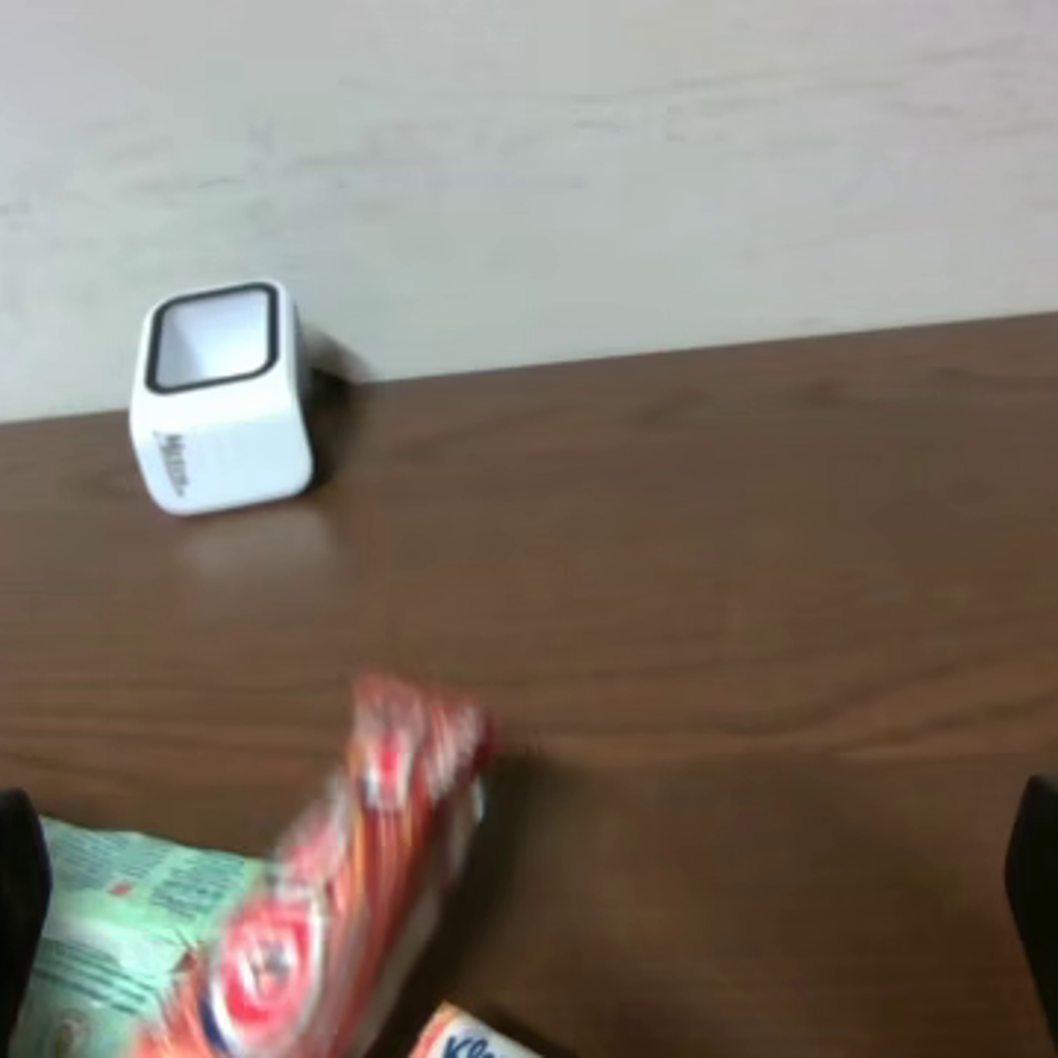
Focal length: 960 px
### To slide the white box-shaped barcode scanner @ x=216, y=409 to the horizontal centre of the photo, which way should it move, right or left?
Right

### Which direction should the white box-shaped barcode scanner @ x=216, y=409 be pushed, away from the camera or toward the camera, so it ends up the same distance from the lens as the packet @ x=286, y=985?
Toward the camera

### Relative to the packet @ x=286, y=985, does the white box-shaped barcode scanner @ x=216, y=409 belong to the foreground or the background of the shot?
The background

